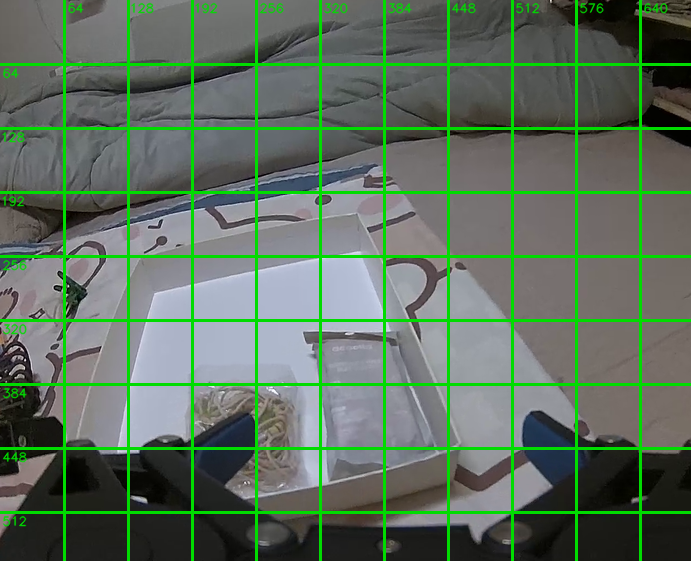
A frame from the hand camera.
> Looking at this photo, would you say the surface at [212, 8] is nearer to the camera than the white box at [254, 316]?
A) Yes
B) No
B) No
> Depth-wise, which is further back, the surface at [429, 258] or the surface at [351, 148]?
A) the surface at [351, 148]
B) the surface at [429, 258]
A) the surface at [351, 148]
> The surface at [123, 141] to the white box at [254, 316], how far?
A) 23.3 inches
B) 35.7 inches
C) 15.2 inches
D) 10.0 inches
A) 23.3 inches
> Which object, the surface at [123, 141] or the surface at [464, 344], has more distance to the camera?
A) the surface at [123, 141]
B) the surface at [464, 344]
A) the surface at [123, 141]
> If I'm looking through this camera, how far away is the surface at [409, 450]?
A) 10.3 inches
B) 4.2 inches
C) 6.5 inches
A) 10.3 inches
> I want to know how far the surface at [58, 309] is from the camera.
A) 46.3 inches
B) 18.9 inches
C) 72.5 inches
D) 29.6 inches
B) 18.9 inches
